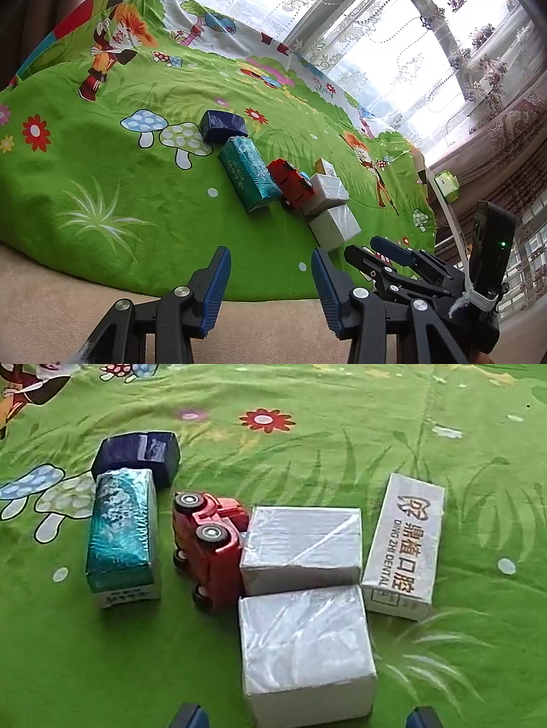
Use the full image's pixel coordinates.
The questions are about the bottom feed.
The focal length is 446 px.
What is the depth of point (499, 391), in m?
0.335
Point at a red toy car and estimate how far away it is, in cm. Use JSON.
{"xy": [210, 549], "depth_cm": 17.4}
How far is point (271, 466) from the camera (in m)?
0.258
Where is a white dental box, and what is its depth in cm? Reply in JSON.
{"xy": [403, 546], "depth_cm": 19.6}
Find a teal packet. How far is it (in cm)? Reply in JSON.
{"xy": [122, 538], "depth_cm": 18.7}
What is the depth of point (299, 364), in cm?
35.7
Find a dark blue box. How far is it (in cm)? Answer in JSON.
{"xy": [138, 455], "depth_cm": 23.2}
